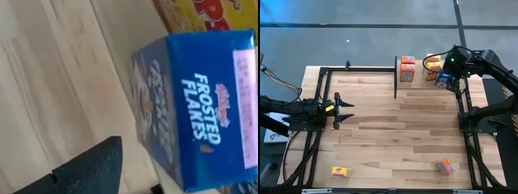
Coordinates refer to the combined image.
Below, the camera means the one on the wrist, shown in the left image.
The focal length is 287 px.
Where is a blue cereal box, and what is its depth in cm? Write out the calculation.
Location: (206, 111)
Opposite edges: (188, 33), (199, 191)
Apparent size = sqrt((199 - 188)^2 + (191 - 33)^2) = 158 px
Actual size: about 7.2 cm
Depth = focal length * actual size / apparent size = 287 * 7.2 / 158 = 13.1 cm
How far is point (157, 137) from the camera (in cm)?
16.7
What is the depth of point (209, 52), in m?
0.13
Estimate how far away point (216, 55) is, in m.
0.13
